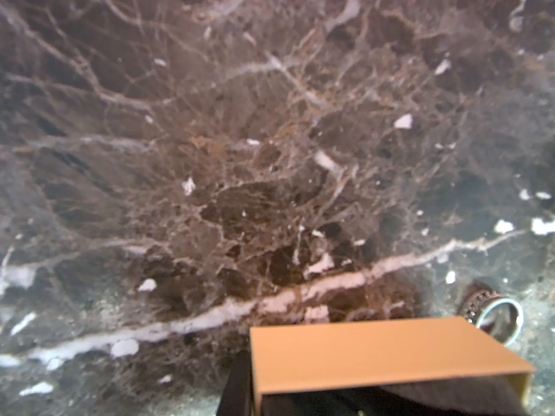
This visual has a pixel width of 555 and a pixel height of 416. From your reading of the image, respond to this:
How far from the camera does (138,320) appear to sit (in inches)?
3.34

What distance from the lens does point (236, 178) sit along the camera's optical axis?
0.277ft

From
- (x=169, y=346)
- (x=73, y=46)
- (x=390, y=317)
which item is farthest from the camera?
(x=390, y=317)

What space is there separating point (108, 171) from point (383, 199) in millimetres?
86

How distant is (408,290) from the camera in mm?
110

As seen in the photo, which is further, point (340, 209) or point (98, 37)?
point (340, 209)

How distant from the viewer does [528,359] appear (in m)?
0.136

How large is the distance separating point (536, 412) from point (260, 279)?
153 millimetres

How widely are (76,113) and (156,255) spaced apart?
0.042m

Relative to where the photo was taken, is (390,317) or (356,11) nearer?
(356,11)

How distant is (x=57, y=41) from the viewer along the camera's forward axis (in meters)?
0.065

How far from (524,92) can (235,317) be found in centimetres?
12.4

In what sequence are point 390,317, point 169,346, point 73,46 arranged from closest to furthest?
point 73,46
point 169,346
point 390,317

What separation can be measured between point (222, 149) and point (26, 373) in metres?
0.086

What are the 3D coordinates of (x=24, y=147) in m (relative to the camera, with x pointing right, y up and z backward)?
(-0.066, 0.015, -0.068)

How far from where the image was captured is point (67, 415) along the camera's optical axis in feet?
0.277

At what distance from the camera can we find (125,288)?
0.082 metres

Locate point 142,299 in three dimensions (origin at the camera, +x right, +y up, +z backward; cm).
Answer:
(-4.2, -2.6, -8.4)

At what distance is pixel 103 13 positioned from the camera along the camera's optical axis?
0.067m

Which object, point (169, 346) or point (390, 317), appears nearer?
point (169, 346)

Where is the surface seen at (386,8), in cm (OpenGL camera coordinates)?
(3.2, 5.6, -8.7)

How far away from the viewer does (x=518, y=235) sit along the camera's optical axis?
0.391 feet
